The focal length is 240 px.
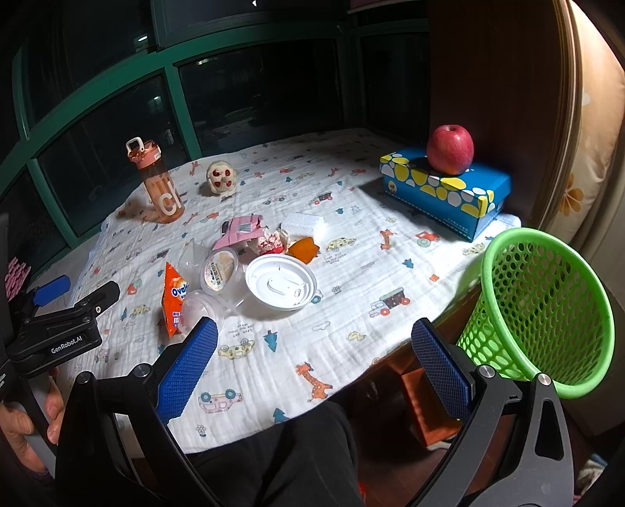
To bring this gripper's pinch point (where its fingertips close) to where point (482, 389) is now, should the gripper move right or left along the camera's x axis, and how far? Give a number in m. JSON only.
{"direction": "right", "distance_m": 0.055}

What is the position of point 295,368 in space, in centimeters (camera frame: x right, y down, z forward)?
(-2.1, 12.9, 24.3)

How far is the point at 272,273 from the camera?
12.99 inches

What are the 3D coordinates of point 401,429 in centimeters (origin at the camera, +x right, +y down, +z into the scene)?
(27.0, 55.3, 56.0)

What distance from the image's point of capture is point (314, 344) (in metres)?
0.263

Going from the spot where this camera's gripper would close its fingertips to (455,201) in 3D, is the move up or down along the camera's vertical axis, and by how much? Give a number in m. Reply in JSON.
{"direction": "up", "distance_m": 0.114}

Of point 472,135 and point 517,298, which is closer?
point 517,298

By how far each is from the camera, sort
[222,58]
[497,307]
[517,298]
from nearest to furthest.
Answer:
[497,307], [517,298], [222,58]

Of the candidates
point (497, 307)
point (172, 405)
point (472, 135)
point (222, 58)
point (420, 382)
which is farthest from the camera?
point (222, 58)

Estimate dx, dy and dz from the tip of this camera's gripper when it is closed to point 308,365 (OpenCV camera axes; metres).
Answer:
(-0.008, 0.089, 0.115)

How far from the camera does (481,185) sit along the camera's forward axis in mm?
306

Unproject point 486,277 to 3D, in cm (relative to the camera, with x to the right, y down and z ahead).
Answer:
(19.7, 2.9, 22.4)

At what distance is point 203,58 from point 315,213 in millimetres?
631

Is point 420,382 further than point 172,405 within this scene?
Yes

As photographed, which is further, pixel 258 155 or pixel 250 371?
pixel 258 155

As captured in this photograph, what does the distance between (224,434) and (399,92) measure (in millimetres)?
926

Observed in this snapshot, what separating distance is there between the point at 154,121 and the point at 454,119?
83.7 centimetres

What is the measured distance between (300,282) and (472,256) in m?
0.264

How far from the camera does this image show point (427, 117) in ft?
1.905

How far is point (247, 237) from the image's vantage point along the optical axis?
0.336m

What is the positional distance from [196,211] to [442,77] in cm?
65.9

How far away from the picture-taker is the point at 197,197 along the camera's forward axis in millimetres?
608

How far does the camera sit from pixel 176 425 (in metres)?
0.192

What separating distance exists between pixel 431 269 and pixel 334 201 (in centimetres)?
24.8

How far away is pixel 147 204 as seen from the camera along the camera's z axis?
653 millimetres

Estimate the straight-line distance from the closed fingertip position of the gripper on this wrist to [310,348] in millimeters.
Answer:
151

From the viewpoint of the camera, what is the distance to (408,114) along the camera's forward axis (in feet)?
2.124
